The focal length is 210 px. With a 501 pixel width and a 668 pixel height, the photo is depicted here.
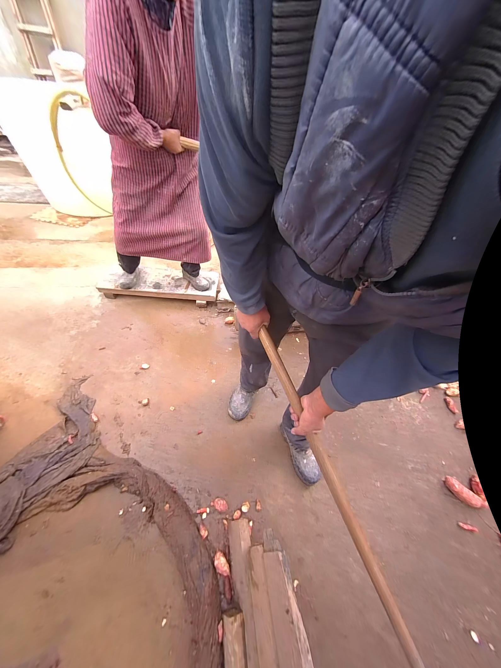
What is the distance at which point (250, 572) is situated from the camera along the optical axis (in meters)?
0.65

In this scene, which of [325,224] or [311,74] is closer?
[311,74]

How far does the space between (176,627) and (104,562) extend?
1.069ft

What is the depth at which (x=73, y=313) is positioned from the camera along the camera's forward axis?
1581 millimetres

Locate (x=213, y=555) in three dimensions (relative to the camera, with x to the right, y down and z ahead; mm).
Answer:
(-135, 810, 783)

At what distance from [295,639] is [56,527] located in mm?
916

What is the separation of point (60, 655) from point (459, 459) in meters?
1.75

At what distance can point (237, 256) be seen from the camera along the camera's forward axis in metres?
0.38

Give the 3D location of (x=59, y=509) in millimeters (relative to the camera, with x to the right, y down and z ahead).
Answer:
(-769, 703, 858)

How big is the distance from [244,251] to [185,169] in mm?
1100

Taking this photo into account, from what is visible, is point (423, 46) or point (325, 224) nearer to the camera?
point (423, 46)

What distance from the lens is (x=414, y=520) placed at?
0.91m

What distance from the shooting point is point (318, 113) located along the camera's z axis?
0.12 m

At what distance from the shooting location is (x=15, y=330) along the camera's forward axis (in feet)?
4.71

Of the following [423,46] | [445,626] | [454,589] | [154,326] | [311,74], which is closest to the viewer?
[423,46]

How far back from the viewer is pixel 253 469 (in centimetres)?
98.5

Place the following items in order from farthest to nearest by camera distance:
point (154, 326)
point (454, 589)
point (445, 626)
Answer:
point (154, 326) > point (454, 589) > point (445, 626)

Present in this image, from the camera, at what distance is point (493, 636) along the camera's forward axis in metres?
0.74

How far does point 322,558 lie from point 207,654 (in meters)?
0.45

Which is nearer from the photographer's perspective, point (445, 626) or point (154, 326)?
point (445, 626)

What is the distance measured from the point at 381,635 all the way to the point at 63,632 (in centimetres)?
104.1

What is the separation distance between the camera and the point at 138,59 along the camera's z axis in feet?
2.39

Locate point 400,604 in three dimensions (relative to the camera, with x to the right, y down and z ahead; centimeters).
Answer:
(50.9, 92.1, 72.6)
